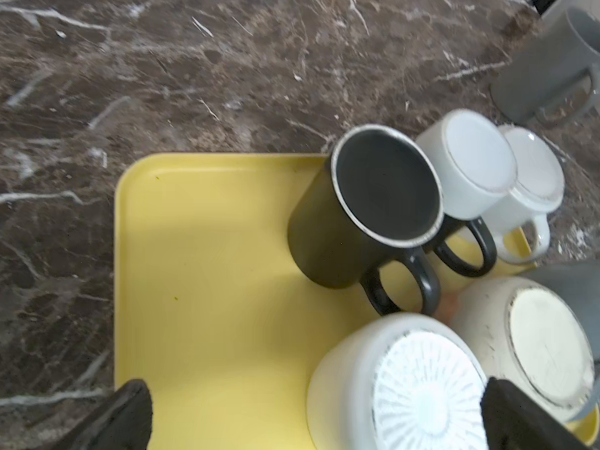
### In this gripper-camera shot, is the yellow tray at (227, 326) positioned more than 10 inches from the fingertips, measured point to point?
Nope

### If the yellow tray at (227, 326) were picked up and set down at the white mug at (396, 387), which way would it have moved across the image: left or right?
Right

